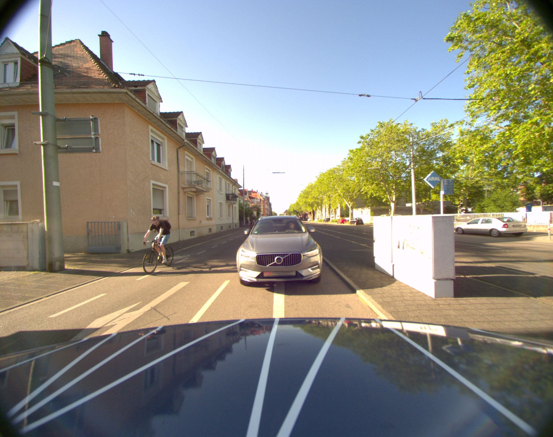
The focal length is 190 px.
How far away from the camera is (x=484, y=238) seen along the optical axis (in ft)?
46.0

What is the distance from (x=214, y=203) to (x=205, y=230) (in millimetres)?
4062

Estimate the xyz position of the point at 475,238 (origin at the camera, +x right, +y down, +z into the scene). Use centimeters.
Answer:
(1381, 127, 1357)

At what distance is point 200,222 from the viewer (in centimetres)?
1772

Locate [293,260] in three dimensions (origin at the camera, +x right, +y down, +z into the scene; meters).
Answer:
(0.31, 0.76, 3.75)

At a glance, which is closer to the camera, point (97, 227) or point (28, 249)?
point (28, 249)

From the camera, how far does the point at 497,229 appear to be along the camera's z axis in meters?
13.6

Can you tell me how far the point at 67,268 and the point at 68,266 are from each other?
1.12 feet

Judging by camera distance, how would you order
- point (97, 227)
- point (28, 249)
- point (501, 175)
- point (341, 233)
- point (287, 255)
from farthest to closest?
1. point (501, 175)
2. point (341, 233)
3. point (97, 227)
4. point (28, 249)
5. point (287, 255)

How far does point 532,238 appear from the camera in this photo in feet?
41.4

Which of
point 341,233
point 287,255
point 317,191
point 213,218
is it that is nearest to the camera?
point 287,255

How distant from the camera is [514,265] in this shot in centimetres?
572

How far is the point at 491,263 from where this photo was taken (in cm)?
592

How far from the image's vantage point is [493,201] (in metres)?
21.4

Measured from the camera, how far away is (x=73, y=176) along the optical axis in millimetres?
9185

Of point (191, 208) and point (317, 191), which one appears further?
point (317, 191)

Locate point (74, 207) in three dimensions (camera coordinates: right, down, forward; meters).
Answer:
(-9.62, -0.65, 9.19)

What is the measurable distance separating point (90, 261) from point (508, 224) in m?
23.9

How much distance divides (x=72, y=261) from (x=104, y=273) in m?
2.90

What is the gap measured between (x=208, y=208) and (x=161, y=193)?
840cm

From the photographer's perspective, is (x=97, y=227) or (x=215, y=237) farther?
(x=215, y=237)

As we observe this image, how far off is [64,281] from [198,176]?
10774mm

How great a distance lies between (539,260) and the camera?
20.4 ft
